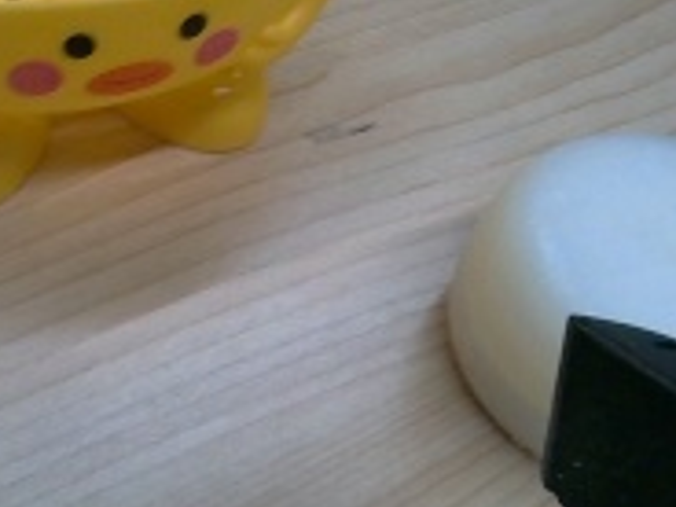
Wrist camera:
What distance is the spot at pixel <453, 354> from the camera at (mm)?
174
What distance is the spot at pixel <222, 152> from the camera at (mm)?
193
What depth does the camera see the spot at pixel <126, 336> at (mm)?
157
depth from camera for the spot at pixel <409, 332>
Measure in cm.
17.5
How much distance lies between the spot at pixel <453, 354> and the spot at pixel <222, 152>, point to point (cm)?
7.1
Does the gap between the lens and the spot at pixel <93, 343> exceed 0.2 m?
no
